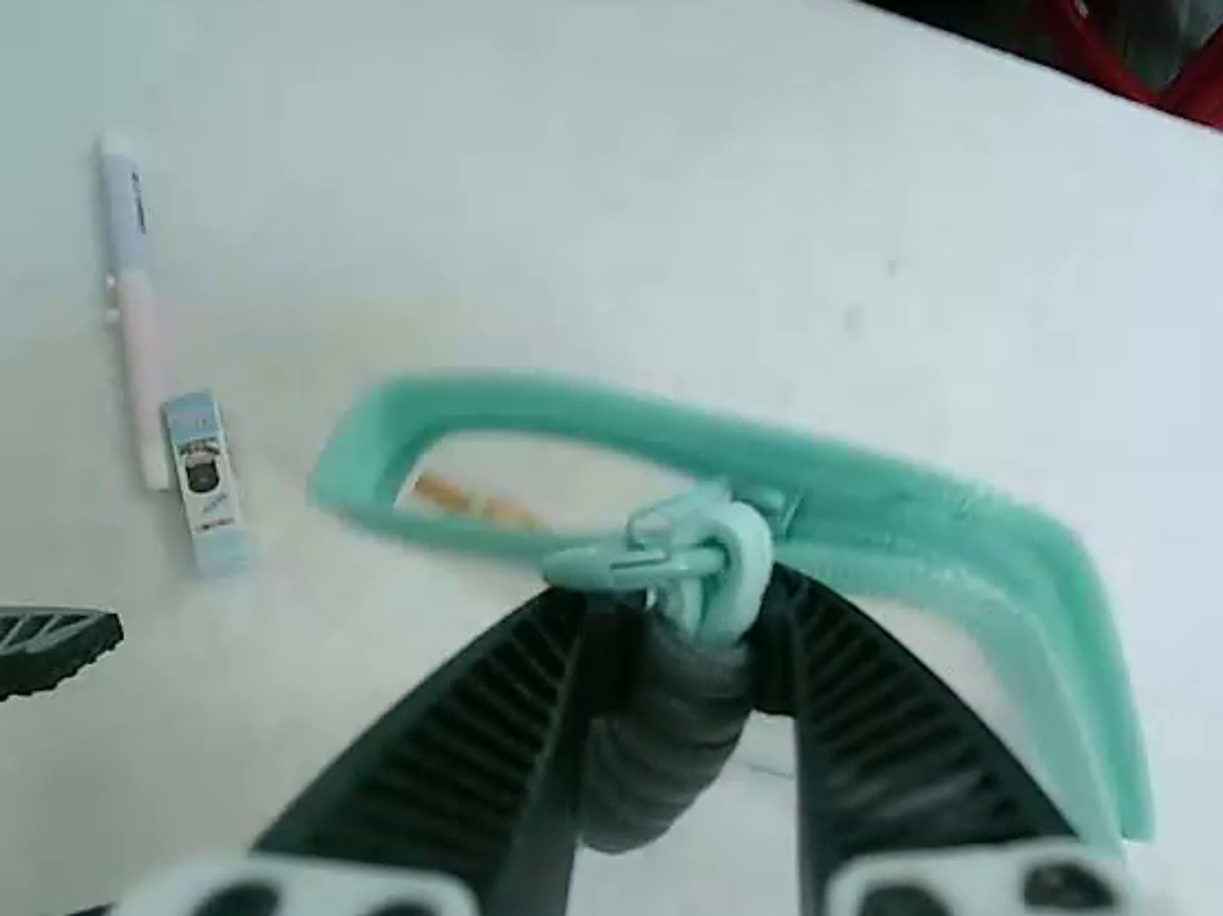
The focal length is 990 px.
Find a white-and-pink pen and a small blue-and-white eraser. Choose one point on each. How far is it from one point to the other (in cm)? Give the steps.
White-and-pink pen: at (124, 217), depth ≈ 35.5 cm
Small blue-and-white eraser: at (193, 416), depth ≈ 33.8 cm
Offset across the image ≈ 7.9 cm
Depth offset = 35.5 - 33.8 = 1.7 cm
Distance = √(offset across the image² + depth offset²) = √(7.9² + 1.7²) = 8.1 cm
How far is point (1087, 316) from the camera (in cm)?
40.7
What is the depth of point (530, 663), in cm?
11.1
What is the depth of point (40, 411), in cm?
33.4
